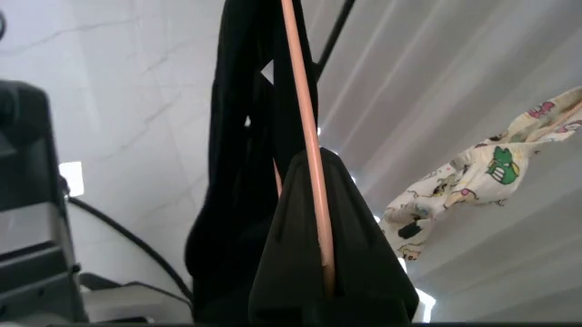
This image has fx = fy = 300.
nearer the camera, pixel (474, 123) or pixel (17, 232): pixel (17, 232)
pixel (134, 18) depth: 1.784 metres
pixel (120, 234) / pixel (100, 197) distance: 0.176 metres
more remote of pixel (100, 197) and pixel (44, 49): pixel (44, 49)
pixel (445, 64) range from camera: 1.125 metres
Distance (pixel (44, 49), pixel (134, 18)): 0.550 metres
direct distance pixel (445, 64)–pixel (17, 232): 1.295 metres
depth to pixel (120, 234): 1.040 metres
